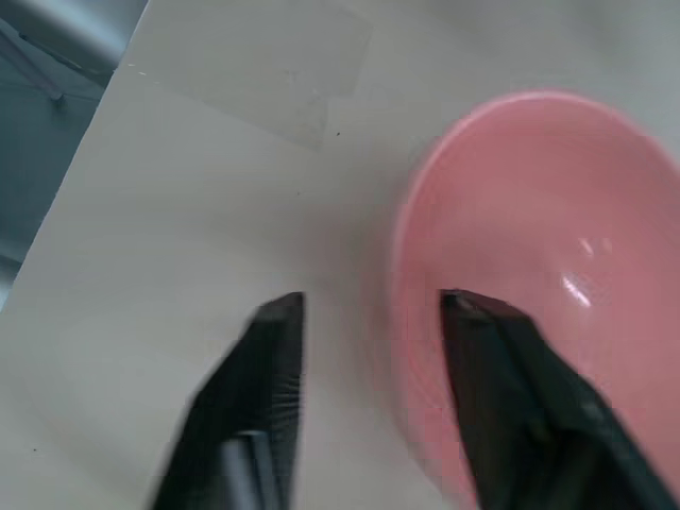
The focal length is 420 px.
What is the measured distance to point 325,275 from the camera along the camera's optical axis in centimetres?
14.6

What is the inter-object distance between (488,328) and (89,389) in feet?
0.38

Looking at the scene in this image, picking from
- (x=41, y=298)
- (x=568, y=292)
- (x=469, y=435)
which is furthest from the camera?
(x=568, y=292)

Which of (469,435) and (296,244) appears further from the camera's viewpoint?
(296,244)

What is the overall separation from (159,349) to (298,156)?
0.08 metres

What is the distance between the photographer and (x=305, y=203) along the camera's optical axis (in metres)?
0.15

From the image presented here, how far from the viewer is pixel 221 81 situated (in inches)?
5.69

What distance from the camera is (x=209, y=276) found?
138 mm

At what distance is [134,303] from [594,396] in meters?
0.12

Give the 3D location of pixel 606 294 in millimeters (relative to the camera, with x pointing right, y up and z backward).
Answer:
(107, -15, -163)

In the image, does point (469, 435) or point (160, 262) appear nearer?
point (469, 435)

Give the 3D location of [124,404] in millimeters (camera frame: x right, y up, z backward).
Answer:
(-64, -45, -127)

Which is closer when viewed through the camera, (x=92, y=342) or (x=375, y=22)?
(x=92, y=342)

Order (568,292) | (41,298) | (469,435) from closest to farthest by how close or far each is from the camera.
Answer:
(469,435), (41,298), (568,292)

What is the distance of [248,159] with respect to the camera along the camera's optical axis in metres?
0.15

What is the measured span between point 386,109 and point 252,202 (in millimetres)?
65

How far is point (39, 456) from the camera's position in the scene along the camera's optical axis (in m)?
0.12

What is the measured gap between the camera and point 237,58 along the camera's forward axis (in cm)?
14.7

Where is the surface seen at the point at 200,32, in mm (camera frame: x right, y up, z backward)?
(-46, 77, -143)

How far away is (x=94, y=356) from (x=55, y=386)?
0.01 metres

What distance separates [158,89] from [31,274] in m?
0.07

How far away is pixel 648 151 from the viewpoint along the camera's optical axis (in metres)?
0.13

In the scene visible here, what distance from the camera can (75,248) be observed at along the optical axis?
0.13 m
